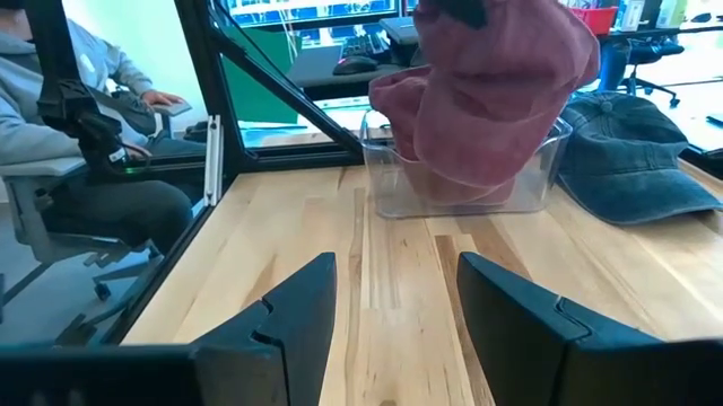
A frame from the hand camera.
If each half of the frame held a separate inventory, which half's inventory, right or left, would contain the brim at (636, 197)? right
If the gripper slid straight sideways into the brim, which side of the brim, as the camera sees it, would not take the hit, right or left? right
